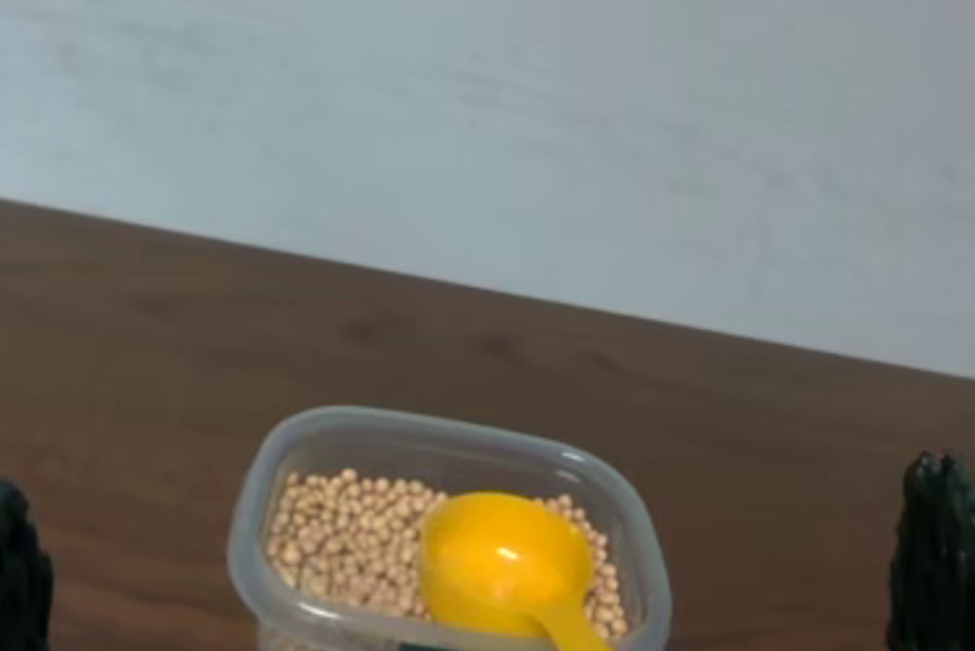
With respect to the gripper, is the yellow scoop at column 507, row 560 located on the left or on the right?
right
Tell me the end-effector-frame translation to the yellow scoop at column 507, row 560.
right: 2.0 cm, down: 16.0 cm and forward: 17.1 cm
